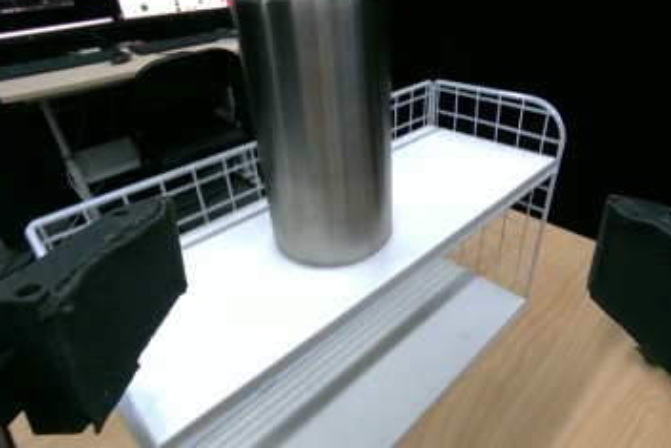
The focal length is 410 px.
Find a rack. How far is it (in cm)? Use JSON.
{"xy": [458, 182], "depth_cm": 35.6}
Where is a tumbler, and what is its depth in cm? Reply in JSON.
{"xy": [325, 134], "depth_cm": 22.8}
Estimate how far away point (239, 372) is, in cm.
20.9
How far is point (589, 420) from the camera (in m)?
0.378
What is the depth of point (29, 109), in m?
1.655
